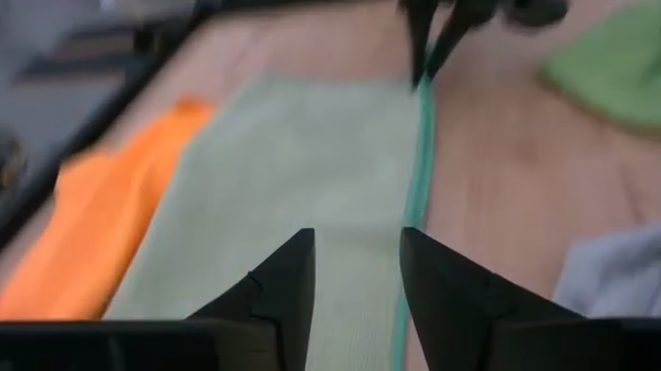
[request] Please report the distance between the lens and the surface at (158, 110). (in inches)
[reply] 16.9
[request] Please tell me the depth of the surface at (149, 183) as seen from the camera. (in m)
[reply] 0.299
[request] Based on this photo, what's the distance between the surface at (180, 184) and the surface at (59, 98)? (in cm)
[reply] 292.2
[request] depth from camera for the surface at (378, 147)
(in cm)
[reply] 30.3
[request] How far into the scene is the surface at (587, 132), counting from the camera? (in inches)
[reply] 10.4
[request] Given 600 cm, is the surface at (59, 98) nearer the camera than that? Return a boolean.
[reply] true
